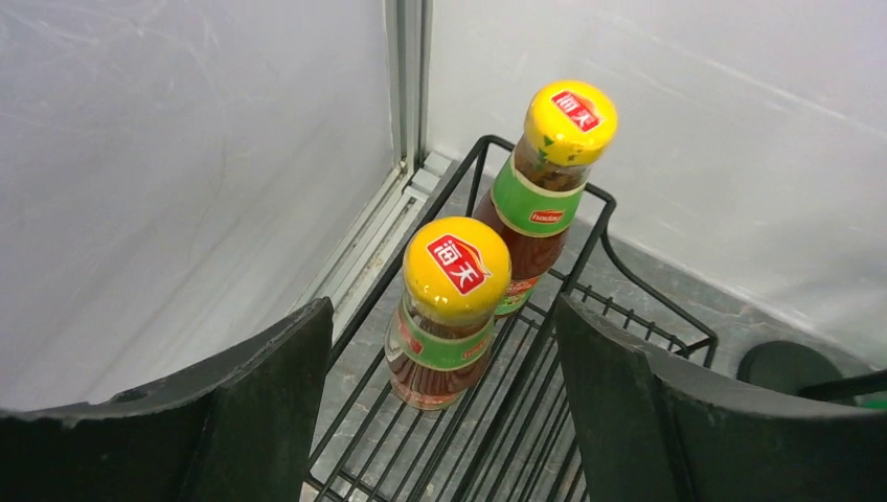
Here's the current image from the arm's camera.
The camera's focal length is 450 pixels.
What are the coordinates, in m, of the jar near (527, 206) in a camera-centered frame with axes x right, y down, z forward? (0.034, -0.020, 0.197)
